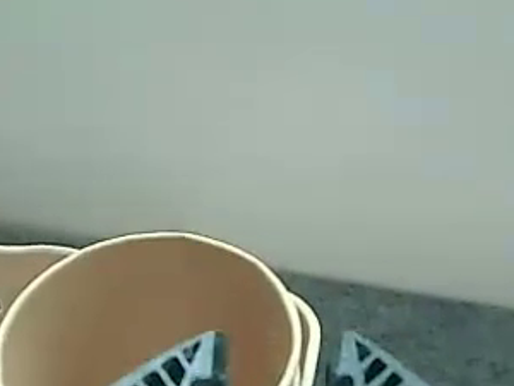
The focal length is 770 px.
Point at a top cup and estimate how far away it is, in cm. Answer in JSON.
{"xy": [125, 297], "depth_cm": 22.6}
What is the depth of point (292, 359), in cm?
18.9
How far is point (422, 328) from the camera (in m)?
0.435
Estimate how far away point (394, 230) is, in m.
0.430
